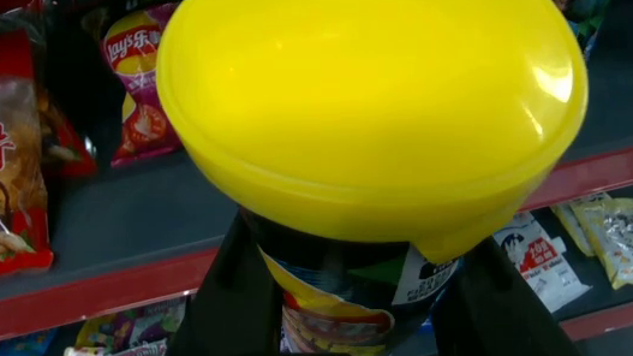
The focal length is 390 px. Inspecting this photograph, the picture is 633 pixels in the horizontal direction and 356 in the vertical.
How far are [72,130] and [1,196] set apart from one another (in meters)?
0.14

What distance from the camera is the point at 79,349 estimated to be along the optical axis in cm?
73.0

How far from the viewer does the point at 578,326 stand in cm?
67.0

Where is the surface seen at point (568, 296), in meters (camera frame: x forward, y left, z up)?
(0.679, -0.452, -0.212)

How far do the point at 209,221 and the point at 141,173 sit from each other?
5.54 inches

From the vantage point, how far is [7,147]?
399mm

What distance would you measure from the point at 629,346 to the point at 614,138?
92.3 centimetres

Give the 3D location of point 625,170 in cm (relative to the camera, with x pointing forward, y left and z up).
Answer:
(35.8, -29.1, 0.7)

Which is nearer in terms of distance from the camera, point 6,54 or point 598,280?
point 6,54

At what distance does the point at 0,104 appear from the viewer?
1.380 ft

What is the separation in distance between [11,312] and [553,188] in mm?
510

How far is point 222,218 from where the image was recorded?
382 millimetres

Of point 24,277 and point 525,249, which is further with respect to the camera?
point 525,249

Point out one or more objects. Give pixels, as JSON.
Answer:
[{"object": "held can", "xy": [370, 95]}]

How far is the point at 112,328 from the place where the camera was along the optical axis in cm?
76.6

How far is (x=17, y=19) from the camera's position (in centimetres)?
45.6

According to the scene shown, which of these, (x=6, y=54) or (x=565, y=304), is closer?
(x=6, y=54)

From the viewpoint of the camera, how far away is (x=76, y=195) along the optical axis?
1.488ft
